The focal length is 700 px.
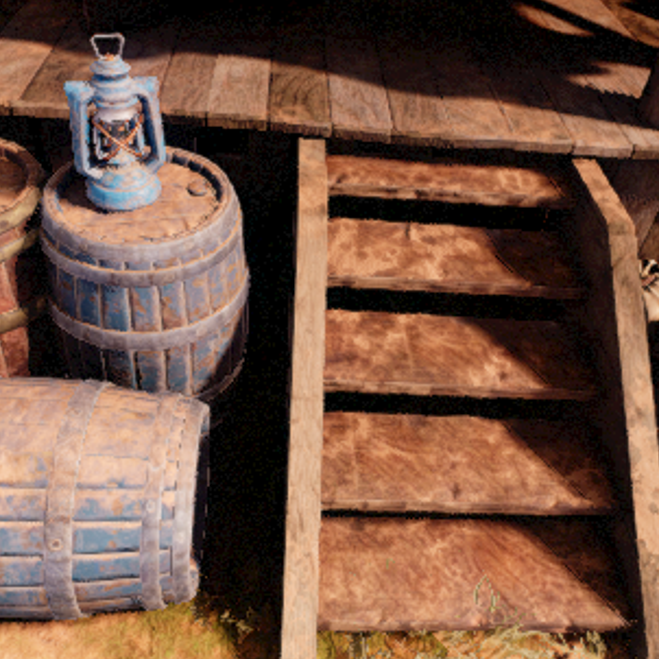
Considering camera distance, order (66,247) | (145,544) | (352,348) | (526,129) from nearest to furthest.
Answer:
(145,544) → (66,247) → (352,348) → (526,129)

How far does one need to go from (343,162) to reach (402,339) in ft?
2.57

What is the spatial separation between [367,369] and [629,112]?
1.75 meters

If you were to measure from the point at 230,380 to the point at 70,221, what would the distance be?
32.6 inches

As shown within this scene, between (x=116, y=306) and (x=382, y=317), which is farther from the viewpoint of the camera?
(x=382, y=317)

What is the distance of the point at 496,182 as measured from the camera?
286 cm

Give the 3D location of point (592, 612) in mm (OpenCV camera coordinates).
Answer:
(852, 912, 2289)

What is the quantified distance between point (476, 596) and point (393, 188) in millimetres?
1526

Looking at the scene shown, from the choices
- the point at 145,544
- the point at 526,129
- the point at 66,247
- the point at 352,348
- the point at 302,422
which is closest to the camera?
the point at 145,544

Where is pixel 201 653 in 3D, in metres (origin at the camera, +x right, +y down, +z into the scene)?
(-0.39, 0.99, 2.18)

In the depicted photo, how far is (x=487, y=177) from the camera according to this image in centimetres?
288

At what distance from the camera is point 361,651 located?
2.15m

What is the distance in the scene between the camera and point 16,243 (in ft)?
7.07

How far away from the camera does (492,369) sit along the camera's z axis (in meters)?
2.59

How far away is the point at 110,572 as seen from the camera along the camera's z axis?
76.2 inches

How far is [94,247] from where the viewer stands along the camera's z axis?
6.75 feet

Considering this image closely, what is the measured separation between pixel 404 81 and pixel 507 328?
4.07ft

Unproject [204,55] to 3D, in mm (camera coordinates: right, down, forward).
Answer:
(-565, -1237, 3110)

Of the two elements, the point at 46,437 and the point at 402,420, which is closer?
the point at 46,437

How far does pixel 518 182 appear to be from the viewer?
288cm

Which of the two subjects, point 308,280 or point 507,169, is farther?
point 507,169

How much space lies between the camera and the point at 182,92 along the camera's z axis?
2824 mm

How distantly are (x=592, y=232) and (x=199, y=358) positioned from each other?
157 cm
